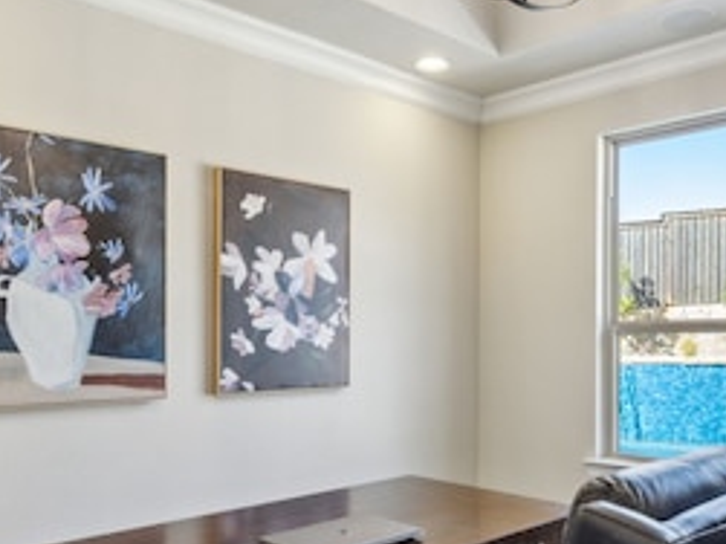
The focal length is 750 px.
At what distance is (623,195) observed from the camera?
4073 millimetres

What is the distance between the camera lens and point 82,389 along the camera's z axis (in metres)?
2.89

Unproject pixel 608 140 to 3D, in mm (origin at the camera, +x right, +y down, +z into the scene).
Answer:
(1349, -689, 4108)

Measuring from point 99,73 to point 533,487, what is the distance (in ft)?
9.99

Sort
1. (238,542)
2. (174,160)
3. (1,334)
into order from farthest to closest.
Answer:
(174,160) > (1,334) > (238,542)

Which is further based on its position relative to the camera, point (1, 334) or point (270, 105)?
point (270, 105)

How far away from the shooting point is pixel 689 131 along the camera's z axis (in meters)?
3.83

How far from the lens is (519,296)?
4378mm

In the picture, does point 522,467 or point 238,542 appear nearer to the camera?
point 238,542

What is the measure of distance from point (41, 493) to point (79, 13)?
1814 mm

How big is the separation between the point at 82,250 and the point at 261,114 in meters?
1.10

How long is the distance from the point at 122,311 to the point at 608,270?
2.52m

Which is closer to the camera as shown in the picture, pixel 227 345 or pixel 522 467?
pixel 227 345

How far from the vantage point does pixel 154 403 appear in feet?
10.3

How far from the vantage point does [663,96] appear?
12.6ft

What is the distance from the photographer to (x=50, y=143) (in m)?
2.89

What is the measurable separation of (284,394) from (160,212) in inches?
40.2

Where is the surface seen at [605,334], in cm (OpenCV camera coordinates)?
(134, 36, 401)

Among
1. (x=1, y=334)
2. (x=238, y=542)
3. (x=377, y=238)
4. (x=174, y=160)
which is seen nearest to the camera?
(x=238, y=542)

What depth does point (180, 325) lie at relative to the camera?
3.22m

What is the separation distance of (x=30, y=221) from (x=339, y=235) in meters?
1.47

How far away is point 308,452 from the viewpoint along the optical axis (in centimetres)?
364

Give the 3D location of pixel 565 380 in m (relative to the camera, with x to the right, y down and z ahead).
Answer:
(1.14, 0.62, 4.09)
